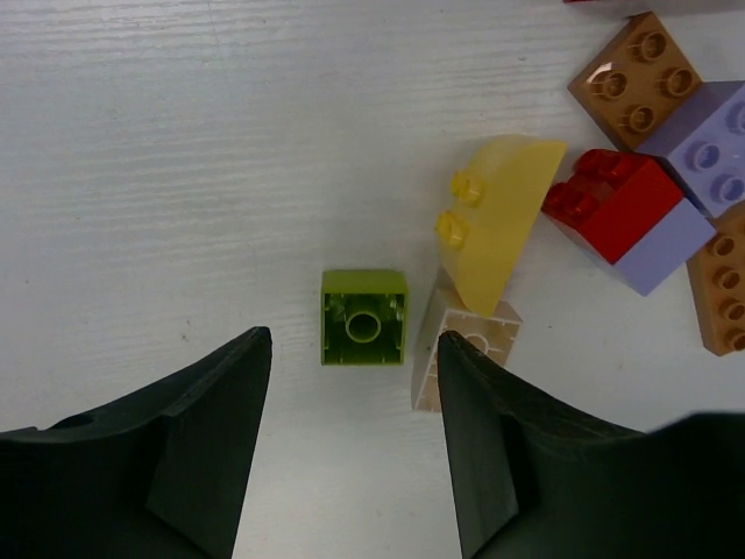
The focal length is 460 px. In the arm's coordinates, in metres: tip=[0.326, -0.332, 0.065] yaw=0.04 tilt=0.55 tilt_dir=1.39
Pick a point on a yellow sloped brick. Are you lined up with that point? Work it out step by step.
Yellow sloped brick: pixel (495, 221)
Where the gripper would land: (346, 317)
Gap right in the image ≈ 0.047 m
Gap up in the image ≈ 0.037 m
Image right, in the arm's axes = (cos(yaw), sin(yaw)) = (cos(0.04), sin(0.04)) = (0.999, 0.040)
Image up, in the arm's axes = (-sin(yaw), cos(yaw)) = (-0.040, 0.999)
Move = gap right * image right + gap up * image up = 0.047 * (0.999, 0.040) + 0.037 * (-0.040, 0.999) = (0.045, 0.039) m
Goal = tip + move = (0.326, -0.332) + (0.045, 0.039) = (0.371, -0.293) m
Length of the move = sqrt(0.045^2 + 0.039^2) = 0.060 m
Lined up (within 0.02 m)? 0.060 >= 0.02, so no
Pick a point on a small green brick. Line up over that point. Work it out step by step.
Small green brick: pixel (366, 317)
Where the gripper would land: (346, 317)
Gap right in the image ≈ 0.008 m
Gap up in the image ≈ -0.002 m
Image right, in the arm's axes = (cos(yaw), sin(yaw)) = (cos(0.04), sin(0.04)) = (0.999, 0.040)
Image up, in the arm's axes = (-sin(yaw), cos(yaw)) = (-0.040, 0.999)
Move = gap right * image right + gap up * image up = 0.008 * (0.999, 0.040) + (-0.002) * (-0.040, 0.999) = (0.008, -0.002) m
Goal = tip + move = (0.326, -0.332) + (0.008, -0.002) = (0.334, -0.334) m
Length of the move = sqrt(0.008^2 + (-0.002)^2) = 0.008 m
Already lined up (within 0.02 m)? 0.008 < 0.02, so yes
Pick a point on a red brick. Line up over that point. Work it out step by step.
Red brick: pixel (605, 202)
Where the gripper would land: (346, 317)
Gap right in the image ≈ 0.084 m
Gap up in the image ≈ 0.044 m
Image right, in the arm's axes = (cos(yaw), sin(yaw)) = (cos(0.04), sin(0.04)) = (0.999, 0.040)
Image up, in the arm's axes = (-sin(yaw), cos(yaw)) = (-0.040, 0.999)
Move = gap right * image right + gap up * image up = 0.084 * (0.999, 0.040) + 0.044 * (-0.040, 0.999) = (0.082, 0.047) m
Goal = tip + move = (0.326, -0.332) + (0.082, 0.047) = (0.408, -0.285) m
Length of the move = sqrt(0.082^2 + 0.047^2) = 0.095 m
Already lined up (within 0.02 m)? 0.095 >= 0.02, so no
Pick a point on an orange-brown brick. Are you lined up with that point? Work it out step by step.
Orange-brown brick: pixel (634, 82)
Where the gripper would land: (346, 317)
Gap right in the image ≈ 0.099 m
Gap up in the image ≈ 0.081 m
Image right, in the arm's axes = (cos(yaw), sin(yaw)) = (cos(0.04), sin(0.04)) = (0.999, 0.040)
Image up, in the arm's axes = (-sin(yaw), cos(yaw)) = (-0.040, 0.999)
Move = gap right * image right + gap up * image up = 0.099 * (0.999, 0.040) + 0.081 * (-0.040, 0.999) = (0.096, 0.085) m
Goal = tip + move = (0.326, -0.332) + (0.096, 0.085) = (0.422, -0.247) m
Length of the move = sqrt(0.096^2 + 0.085^2) = 0.128 m
Lined up (within 0.02 m)? 0.128 >= 0.02, so no
